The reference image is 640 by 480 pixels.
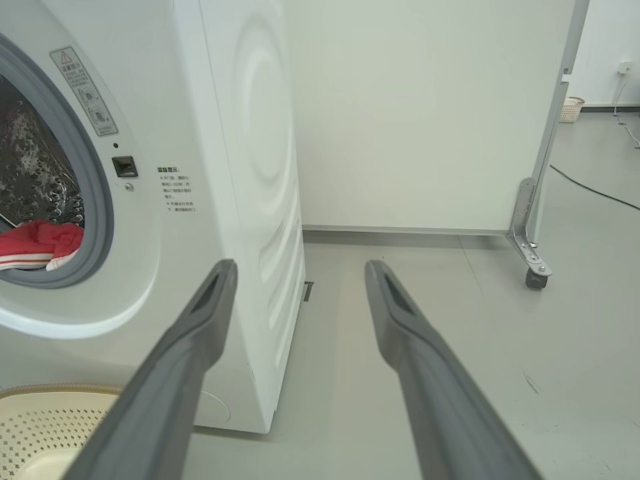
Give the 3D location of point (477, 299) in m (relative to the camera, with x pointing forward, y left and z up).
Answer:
(0.837, -0.386, -0.147)

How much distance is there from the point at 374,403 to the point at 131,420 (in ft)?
2.00

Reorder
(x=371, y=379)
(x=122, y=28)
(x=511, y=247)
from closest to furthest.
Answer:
(x=122, y=28) → (x=371, y=379) → (x=511, y=247)

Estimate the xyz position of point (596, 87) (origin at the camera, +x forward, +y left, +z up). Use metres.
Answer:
(3.014, -2.351, 1.302)

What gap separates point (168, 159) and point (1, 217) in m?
0.39

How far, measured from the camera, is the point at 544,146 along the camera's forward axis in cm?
85.5

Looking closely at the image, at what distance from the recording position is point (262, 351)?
478 mm

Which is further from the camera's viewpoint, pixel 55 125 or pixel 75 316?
pixel 75 316

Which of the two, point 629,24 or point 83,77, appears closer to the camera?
point 83,77

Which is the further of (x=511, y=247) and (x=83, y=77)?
(x=511, y=247)

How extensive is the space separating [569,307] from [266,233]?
744 millimetres

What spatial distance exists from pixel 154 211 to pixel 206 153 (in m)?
0.09

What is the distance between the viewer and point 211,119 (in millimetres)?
307

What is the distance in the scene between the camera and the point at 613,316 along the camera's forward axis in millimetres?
756

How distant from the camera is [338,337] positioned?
0.74 metres

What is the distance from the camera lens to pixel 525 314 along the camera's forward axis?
0.78 meters

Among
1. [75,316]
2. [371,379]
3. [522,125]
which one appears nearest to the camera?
[75,316]

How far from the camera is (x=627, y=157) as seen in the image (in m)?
1.86

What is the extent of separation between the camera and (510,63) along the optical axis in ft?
2.59

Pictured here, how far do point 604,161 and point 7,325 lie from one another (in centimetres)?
242.8

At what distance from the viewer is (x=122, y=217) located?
0.35 meters

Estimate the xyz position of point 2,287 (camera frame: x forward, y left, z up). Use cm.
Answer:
(42.8, 47.3, -6.9)

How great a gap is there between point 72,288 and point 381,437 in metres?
0.53
